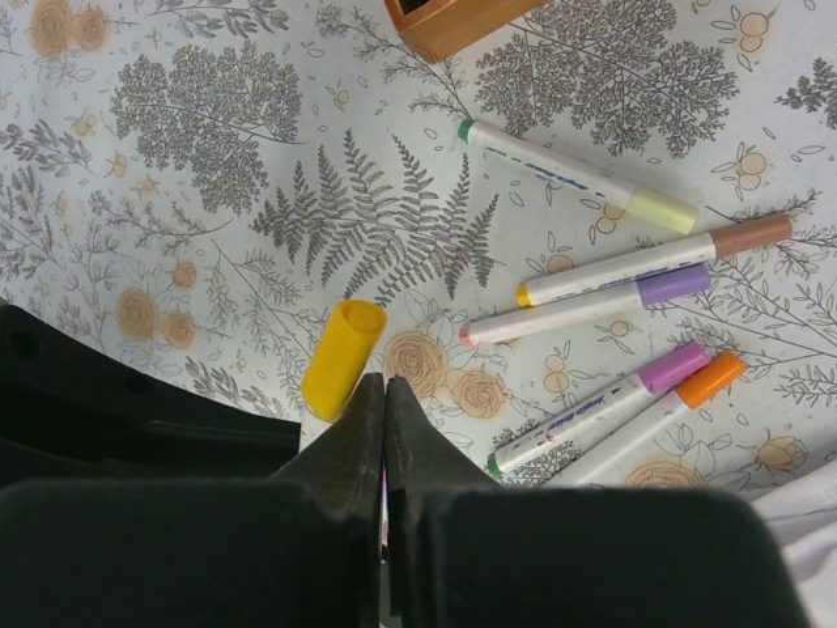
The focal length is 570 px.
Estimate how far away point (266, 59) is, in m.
0.344
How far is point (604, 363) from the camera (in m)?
0.288
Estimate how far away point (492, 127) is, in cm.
28.8
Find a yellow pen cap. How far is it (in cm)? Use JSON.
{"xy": [651, 206], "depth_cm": 26.2}
